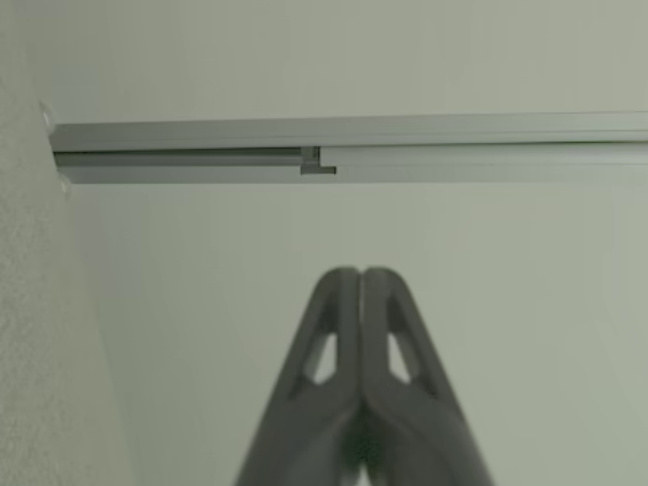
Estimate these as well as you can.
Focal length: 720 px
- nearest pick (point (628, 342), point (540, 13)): point (540, 13)
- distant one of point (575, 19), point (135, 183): point (135, 183)
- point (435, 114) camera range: 659 millimeters
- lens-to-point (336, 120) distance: 667 millimeters
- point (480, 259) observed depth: 731 millimeters
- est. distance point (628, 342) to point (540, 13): 378 millimeters
